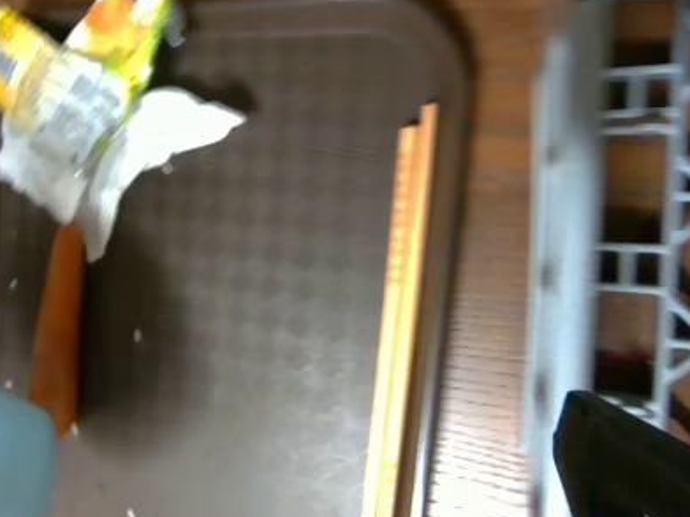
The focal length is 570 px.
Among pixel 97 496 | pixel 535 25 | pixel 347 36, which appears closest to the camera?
pixel 535 25

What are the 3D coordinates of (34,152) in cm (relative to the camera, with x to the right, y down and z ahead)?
(-18.2, -6.2, 31.1)

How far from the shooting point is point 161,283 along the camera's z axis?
0.315 metres

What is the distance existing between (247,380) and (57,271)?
129 mm

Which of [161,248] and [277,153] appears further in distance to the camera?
[161,248]

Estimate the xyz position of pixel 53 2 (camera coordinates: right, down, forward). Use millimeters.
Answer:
(-176, -156, 319)

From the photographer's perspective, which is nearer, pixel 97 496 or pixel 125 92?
pixel 125 92

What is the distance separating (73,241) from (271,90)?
14.7 centimetres

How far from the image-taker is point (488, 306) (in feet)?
0.878

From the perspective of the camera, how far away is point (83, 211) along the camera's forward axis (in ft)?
1.035

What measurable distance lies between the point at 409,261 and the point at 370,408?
0.251 ft

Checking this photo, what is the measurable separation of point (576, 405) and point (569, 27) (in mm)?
105

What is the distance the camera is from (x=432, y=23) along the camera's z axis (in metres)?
0.254

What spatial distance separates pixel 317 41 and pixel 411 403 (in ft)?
0.587

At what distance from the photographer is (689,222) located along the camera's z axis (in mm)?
229

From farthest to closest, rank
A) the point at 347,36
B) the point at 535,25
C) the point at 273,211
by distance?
the point at 273,211 > the point at 347,36 > the point at 535,25

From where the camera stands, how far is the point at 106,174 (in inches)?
11.73

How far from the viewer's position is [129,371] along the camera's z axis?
32.8 cm

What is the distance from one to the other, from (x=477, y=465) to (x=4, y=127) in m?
0.332

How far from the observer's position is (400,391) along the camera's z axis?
0.279 m

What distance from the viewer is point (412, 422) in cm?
27.9

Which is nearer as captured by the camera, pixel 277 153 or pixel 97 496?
pixel 277 153

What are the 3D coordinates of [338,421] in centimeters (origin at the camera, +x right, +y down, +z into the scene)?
(-0.4, 8.2, 29.4)
